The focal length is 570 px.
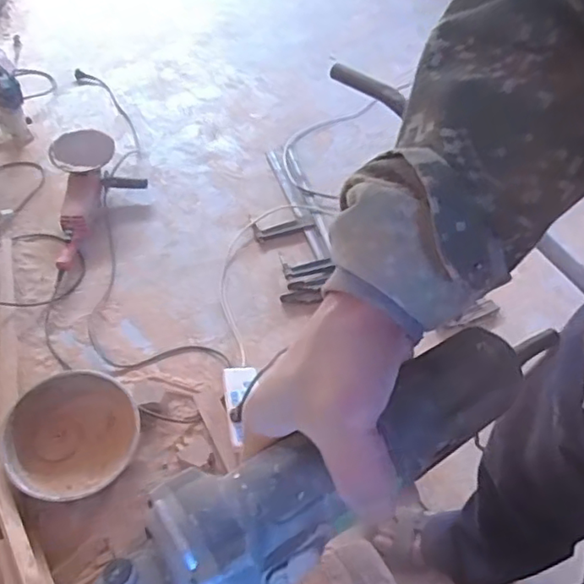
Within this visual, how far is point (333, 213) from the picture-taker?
61.58 inches

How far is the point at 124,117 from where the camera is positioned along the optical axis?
1856mm

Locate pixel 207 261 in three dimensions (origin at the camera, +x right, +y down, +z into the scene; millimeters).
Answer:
(-228, -80, 1526)

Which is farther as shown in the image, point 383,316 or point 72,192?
point 72,192

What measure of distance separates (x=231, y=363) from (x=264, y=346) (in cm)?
8.9

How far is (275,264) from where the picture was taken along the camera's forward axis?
4.947 ft

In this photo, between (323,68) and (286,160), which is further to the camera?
(323,68)

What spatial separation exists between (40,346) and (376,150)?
111.0 centimetres

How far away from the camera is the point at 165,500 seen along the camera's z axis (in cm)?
26.4

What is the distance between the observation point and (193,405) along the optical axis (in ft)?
4.052

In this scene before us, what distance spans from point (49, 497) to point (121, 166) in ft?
3.236

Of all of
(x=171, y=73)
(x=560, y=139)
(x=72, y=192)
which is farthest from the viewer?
(x=171, y=73)

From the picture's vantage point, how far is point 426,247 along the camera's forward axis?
0.295m

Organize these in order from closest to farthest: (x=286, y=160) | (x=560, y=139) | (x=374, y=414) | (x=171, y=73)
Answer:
(x=374, y=414), (x=560, y=139), (x=286, y=160), (x=171, y=73)

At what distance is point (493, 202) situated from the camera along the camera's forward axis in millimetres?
301

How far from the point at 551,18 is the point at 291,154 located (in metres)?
1.500

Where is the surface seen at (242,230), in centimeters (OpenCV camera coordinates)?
(-14.0, -16.8, 158.8)

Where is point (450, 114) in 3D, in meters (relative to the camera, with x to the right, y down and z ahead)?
(0.082, -0.093, 0.314)

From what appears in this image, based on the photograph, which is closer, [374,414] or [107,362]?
[374,414]

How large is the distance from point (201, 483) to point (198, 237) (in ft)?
4.400

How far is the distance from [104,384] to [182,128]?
2.983 ft

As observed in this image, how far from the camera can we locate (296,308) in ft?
4.657

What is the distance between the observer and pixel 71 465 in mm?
1132
